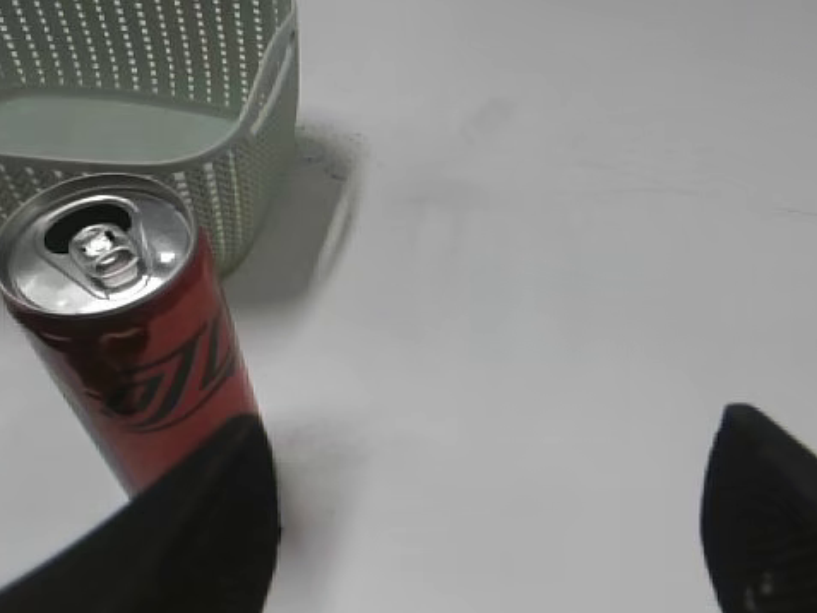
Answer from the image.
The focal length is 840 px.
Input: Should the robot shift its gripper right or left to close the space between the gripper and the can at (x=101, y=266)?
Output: left
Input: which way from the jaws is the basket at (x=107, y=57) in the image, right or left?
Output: left
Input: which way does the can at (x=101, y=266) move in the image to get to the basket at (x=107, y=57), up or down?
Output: up
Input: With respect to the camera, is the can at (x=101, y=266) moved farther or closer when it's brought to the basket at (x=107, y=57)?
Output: farther
